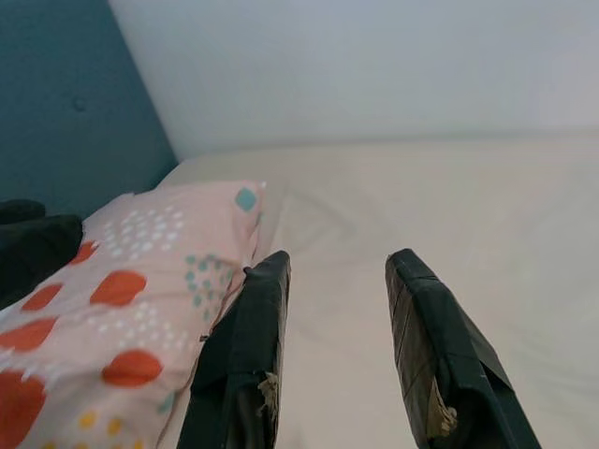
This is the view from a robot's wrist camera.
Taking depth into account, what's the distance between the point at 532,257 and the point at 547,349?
From the point at 532,257 to the point at 547,349 it is 5.9 inches.
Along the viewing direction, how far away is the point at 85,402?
In camera coordinates, the point at 85,402 has a depth of 13.8 inches.
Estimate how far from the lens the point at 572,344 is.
The depth of the point at 572,344 is 16.6 inches.
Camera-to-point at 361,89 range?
The estimated depth of the point at 361,89 from the camera is 32.5 inches.
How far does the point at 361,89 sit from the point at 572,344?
The Euclidean distance from the point at 572,344 to the point at 361,89 measures 24.0 inches.
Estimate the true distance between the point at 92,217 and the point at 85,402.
The segment joining the point at 92,217 and the point at 85,402 has a length of 12.3 inches.
